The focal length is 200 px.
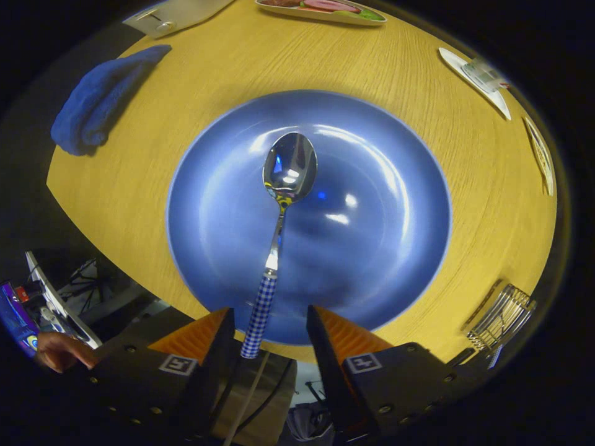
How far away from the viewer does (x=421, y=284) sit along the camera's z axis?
13.1 centimetres

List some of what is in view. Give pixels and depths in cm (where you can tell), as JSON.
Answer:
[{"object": "wire holder", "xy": [501, 319]}, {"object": "plate", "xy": [380, 260], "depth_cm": 14.8}, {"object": "spoon", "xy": [281, 217], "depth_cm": 14.1}]

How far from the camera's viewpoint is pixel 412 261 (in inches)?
5.52

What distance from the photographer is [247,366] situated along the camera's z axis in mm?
231

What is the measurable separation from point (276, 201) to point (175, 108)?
15.2 centimetres

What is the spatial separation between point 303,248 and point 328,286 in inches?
1.62

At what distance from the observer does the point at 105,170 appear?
154 millimetres

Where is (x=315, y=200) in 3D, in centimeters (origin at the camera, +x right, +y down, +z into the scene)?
(1.3, -1.9, 14.5)

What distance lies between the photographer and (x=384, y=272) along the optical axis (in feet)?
0.483

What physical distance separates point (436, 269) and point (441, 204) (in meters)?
0.055

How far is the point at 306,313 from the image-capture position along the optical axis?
153mm

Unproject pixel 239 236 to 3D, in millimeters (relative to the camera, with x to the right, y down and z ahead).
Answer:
(-43, 12, 147)

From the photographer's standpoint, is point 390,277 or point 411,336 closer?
point 390,277

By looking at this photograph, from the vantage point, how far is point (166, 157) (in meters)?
0.148

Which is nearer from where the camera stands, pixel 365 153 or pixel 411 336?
pixel 365 153

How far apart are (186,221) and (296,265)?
90 millimetres

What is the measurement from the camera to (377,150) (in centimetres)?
13.3

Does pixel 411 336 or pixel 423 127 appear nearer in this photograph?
pixel 423 127
